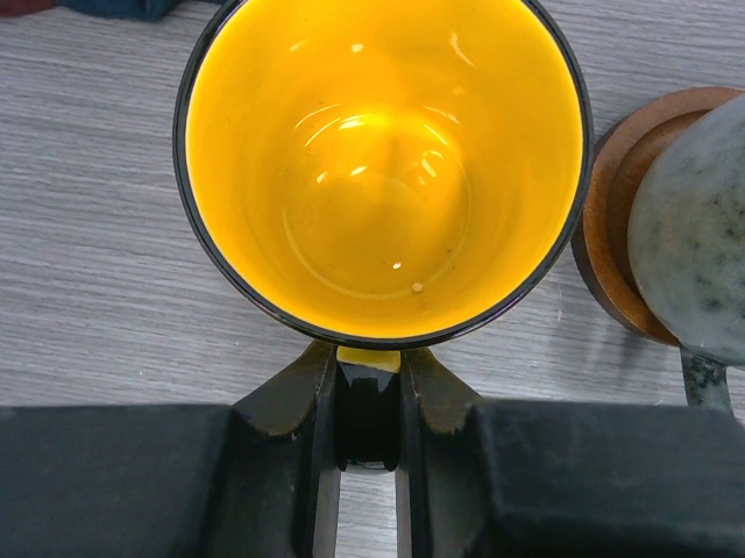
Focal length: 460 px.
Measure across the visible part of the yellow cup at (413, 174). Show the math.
Physical span ≈ 8.6 cm
Edge pixels: (177, 174), (587, 174)
Span in pixels = 587 - 177 = 410 px
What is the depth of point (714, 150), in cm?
13.0
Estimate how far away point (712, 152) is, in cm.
13.0
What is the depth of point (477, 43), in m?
0.11
